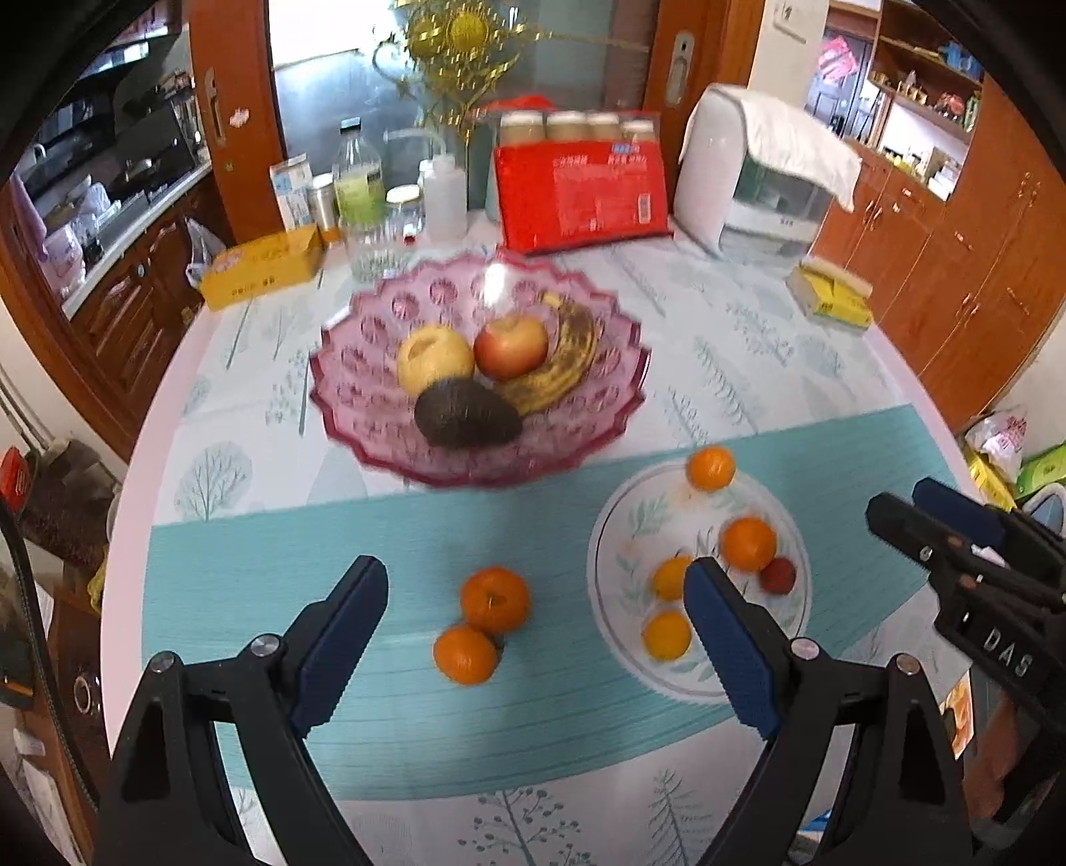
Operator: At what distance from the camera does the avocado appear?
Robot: Approximately 286 millimetres
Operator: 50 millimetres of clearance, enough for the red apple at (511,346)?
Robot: No
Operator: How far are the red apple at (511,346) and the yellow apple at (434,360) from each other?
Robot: Approximately 65 millimetres
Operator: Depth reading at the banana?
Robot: Approximately 332 millimetres
